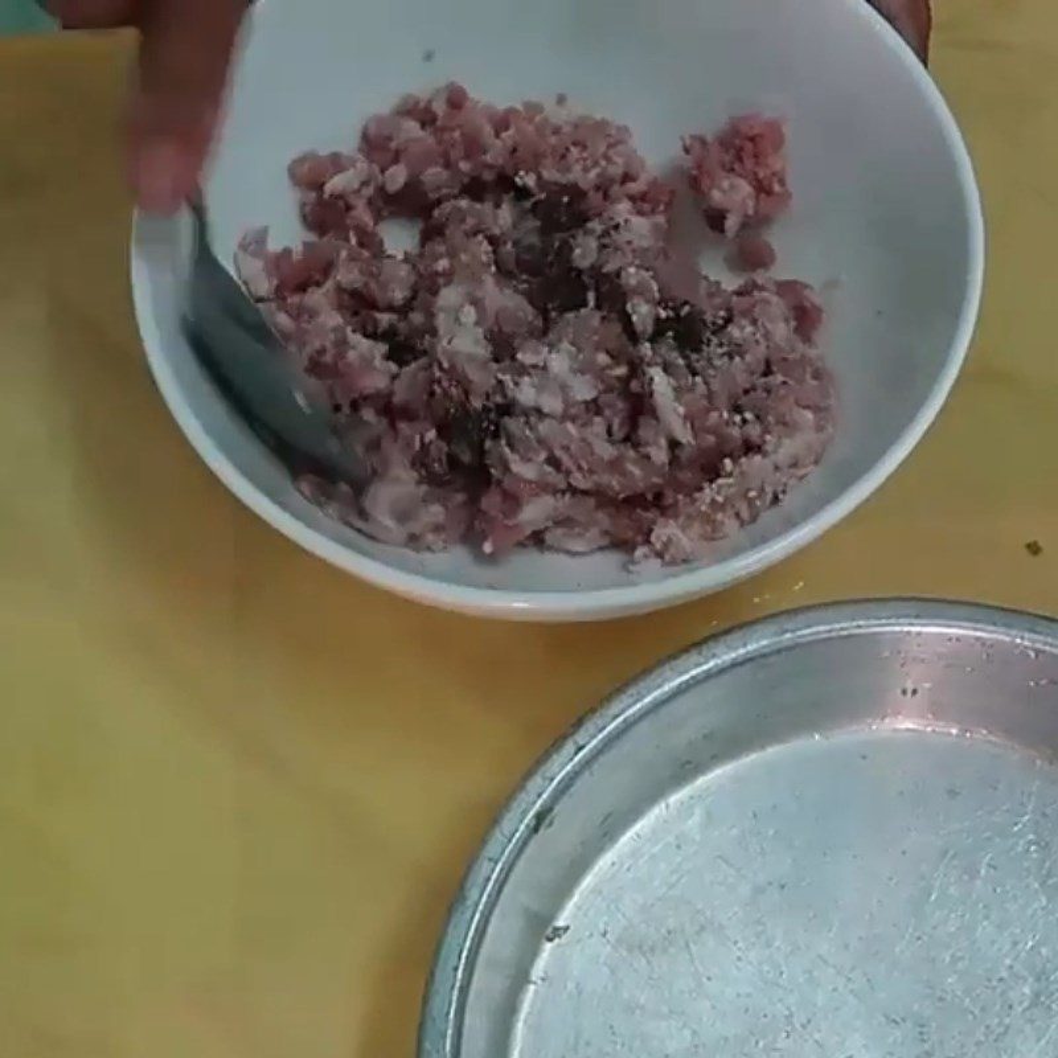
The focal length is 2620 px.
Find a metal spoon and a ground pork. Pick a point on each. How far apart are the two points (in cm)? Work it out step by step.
Metal spoon: at (258, 370), depth ≈ 62.3 cm
Ground pork: at (549, 333), depth ≈ 63.3 cm
Gap across the image ≈ 7.0 cm
Depth gap = 63.3 - 62.3 = 1.0 cm
Total distance = √(gap across the image² + depth gap²) = √(7.0² + 1.0²) = 7.1 cm
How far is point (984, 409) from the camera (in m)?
0.67
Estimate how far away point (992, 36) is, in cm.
72.3
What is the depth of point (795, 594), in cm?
64.8
